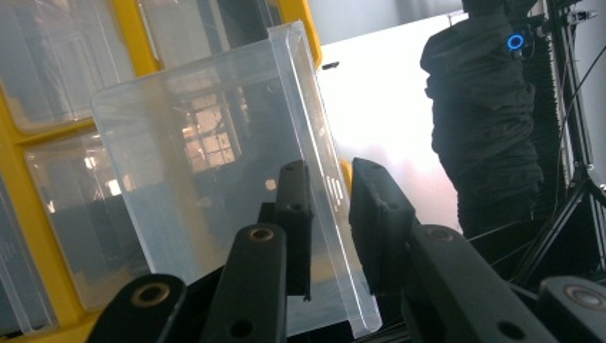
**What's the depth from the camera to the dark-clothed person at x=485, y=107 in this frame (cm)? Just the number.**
138.4

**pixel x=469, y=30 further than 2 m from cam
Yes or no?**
No

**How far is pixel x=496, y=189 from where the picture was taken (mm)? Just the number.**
1454

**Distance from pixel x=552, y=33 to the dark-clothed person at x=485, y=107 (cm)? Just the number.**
35.8

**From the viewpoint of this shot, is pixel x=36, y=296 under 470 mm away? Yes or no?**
Yes

